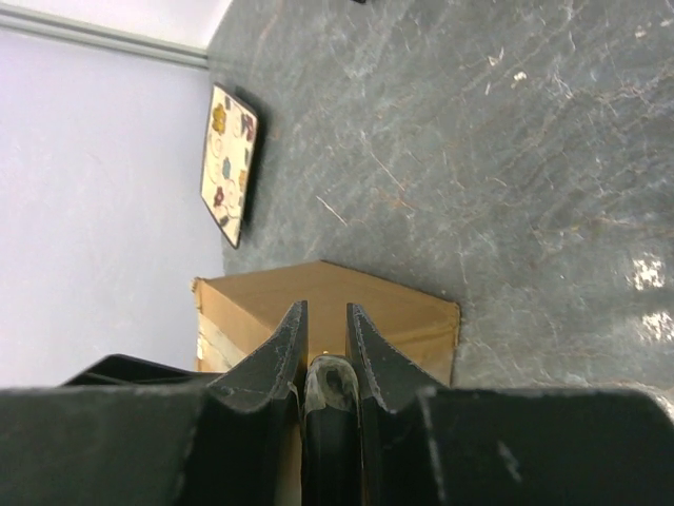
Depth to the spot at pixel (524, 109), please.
255 mm
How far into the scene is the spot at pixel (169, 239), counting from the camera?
776 mm
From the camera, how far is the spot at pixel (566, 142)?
235 mm
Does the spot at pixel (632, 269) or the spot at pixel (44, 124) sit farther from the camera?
the spot at pixel (44, 124)
